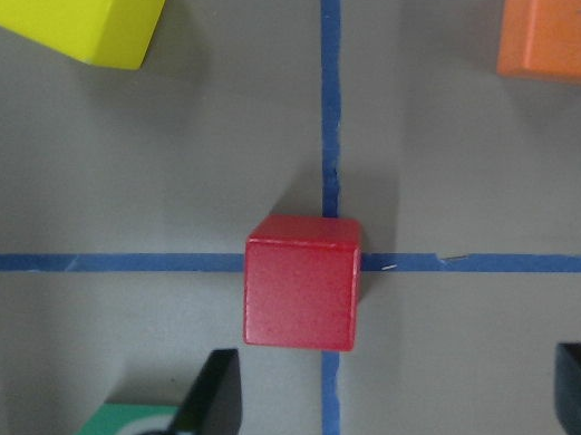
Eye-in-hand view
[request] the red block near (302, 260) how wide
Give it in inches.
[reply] ~1.9 in
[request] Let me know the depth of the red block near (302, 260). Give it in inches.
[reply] ~8.7 in
